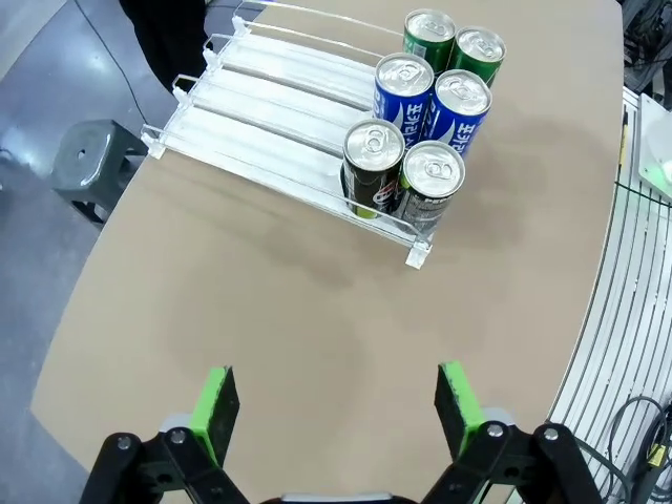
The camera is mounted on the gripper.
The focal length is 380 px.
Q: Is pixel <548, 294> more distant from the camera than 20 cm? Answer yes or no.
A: Yes.
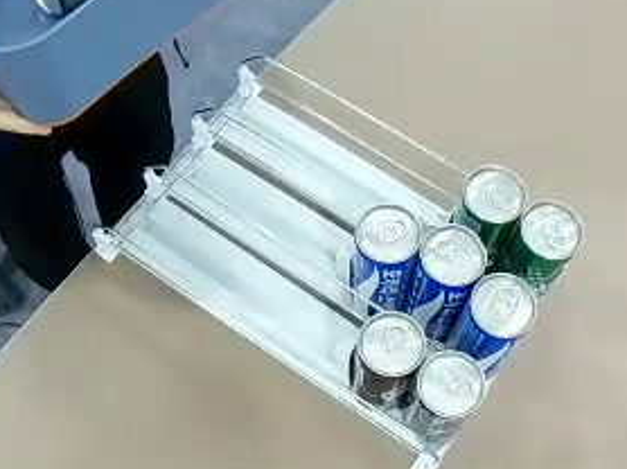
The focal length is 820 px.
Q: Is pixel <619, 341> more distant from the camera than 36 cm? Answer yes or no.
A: Yes.
